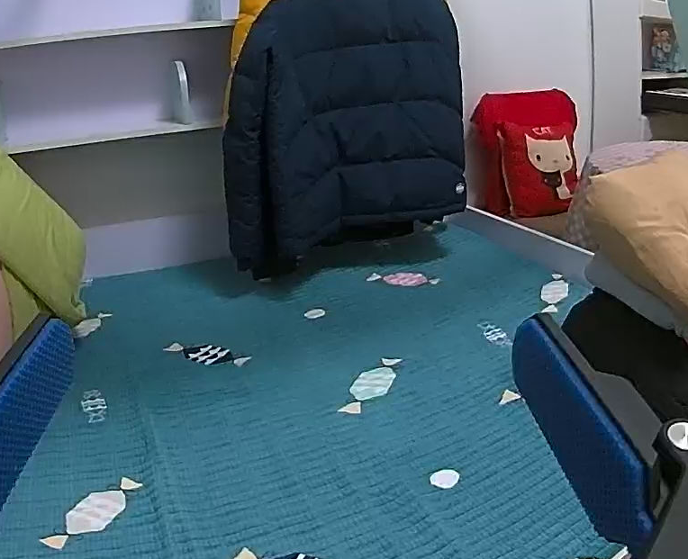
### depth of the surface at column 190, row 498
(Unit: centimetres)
72.3 centimetres

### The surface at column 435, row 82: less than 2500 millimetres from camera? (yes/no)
yes

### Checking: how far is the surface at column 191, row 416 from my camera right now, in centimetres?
89.3 centimetres

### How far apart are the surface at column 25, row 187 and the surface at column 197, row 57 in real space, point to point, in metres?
0.549 metres

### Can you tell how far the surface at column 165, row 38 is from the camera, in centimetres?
119.5 centimetres

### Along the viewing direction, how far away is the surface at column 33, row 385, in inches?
3.9 inches

